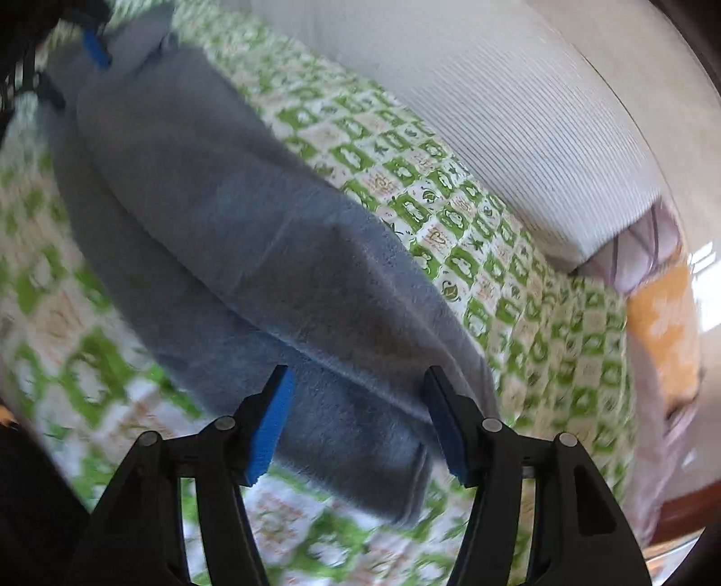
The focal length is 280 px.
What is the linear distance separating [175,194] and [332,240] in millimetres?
105

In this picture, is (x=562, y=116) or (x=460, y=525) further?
(x=562, y=116)

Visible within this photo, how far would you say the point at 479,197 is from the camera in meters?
0.36

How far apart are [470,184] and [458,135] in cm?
16.2

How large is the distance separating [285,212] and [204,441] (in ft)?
0.44

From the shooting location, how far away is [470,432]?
75 mm

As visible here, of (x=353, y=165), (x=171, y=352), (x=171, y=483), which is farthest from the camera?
(x=353, y=165)

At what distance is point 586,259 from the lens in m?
0.42

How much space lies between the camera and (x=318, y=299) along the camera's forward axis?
0.15 m

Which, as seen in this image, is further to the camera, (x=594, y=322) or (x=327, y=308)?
(x=594, y=322)

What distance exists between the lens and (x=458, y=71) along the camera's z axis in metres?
0.35

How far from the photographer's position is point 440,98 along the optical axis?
1.338ft

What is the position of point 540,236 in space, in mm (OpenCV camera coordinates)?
(354, -118, 445)

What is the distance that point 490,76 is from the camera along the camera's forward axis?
331 millimetres

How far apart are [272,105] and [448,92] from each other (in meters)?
0.35

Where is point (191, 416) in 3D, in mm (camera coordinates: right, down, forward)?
(-90, 64, 119)

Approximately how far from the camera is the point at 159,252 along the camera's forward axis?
4.98 inches
